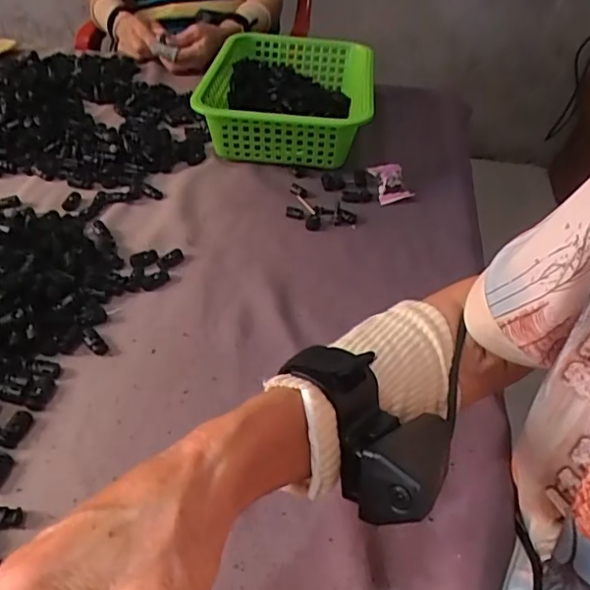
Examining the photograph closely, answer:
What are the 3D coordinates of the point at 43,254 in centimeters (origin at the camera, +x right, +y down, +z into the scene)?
(-23.5, -3.8, 51.8)

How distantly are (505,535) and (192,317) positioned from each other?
30.6 cm

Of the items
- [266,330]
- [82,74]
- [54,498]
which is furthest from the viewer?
[82,74]

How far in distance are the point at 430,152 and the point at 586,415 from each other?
0.83 metres

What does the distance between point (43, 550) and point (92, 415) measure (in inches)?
10.21

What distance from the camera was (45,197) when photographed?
633 mm

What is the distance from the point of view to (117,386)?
1.468ft

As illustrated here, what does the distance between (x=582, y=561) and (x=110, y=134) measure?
670 mm

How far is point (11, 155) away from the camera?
26.49 inches

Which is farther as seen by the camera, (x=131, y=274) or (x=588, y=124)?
(x=588, y=124)

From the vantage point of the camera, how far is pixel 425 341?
1.042 ft

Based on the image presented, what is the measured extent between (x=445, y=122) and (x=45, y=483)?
0.93m

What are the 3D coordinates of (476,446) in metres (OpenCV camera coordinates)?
(0.136, 0.113, 0.419)

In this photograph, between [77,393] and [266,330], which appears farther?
[266,330]

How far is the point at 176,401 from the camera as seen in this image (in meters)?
0.44

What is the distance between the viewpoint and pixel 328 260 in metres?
0.60

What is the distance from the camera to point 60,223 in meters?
0.58

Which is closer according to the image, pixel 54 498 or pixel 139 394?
pixel 54 498

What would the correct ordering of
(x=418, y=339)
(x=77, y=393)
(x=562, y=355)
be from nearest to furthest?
(x=562, y=355)
(x=418, y=339)
(x=77, y=393)

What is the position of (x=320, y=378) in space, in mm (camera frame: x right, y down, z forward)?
(12, 40, 265)

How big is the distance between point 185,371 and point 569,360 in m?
0.29

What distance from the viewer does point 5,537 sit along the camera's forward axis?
0.35 metres

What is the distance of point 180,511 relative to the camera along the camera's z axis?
0.616ft
